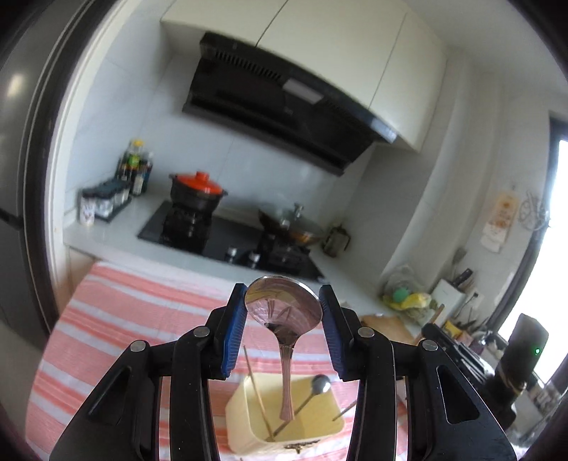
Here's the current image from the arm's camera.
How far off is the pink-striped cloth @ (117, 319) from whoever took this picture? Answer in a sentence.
The pink-striped cloth @ (117, 319) appears at a camera distance of 13.9 inches.
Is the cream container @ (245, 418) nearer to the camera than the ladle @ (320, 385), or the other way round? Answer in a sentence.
Between the ladle @ (320, 385) and the cream container @ (245, 418), the one that comes first in depth is the cream container.
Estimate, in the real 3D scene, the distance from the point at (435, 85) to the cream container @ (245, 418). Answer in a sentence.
Taking depth into account, the point at (435, 85) and the cream container @ (245, 418) are 56.6 inches apart.
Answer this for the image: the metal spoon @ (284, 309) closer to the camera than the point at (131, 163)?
Yes
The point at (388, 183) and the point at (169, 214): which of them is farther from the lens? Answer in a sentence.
Of the point at (388, 183) and the point at (169, 214), the one with the larger depth is the point at (388, 183).
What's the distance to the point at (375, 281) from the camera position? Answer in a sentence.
The point at (375, 281) has a depth from the camera of 38.1 inches.
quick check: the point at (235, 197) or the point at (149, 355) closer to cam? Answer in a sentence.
Of the point at (235, 197) and the point at (149, 355), the camera is closer to the point at (149, 355).
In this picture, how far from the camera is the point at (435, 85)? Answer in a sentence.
The camera sees the point at (435, 85) at a depth of 28.7 inches.
